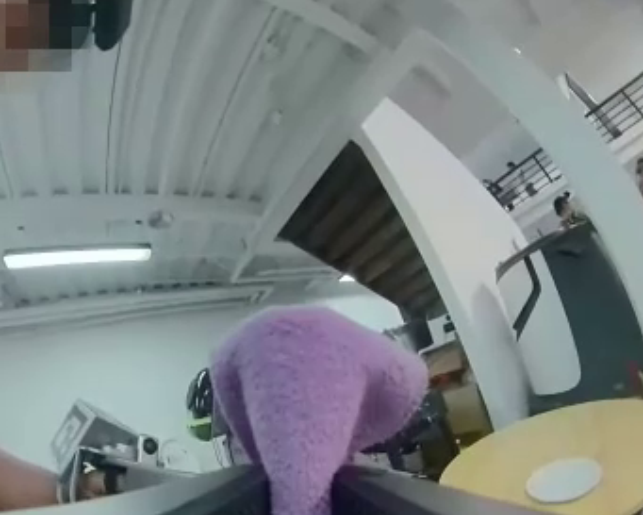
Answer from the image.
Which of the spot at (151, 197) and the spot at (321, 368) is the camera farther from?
spot at (151, 197)
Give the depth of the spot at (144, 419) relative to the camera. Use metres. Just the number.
2.30
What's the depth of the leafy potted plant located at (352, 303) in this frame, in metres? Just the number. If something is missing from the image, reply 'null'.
null
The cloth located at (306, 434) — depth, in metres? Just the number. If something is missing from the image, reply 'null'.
0.08
